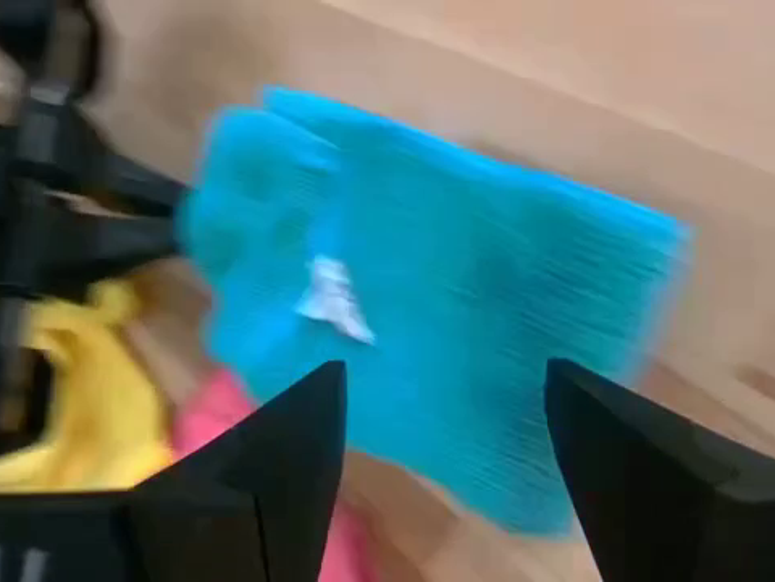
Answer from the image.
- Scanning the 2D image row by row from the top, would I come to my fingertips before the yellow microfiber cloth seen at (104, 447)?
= yes
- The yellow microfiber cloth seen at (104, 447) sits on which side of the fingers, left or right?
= left
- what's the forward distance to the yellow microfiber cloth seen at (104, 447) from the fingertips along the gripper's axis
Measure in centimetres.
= 13.7
